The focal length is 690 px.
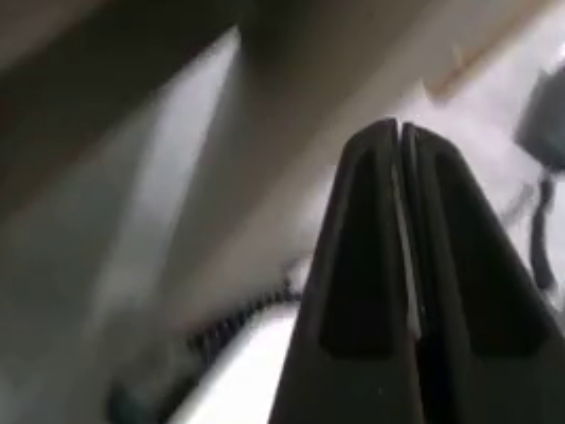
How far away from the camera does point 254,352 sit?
1.890 feet

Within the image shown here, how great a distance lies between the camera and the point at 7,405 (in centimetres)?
67.3

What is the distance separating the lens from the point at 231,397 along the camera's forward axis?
557mm

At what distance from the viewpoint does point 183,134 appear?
0.88 meters
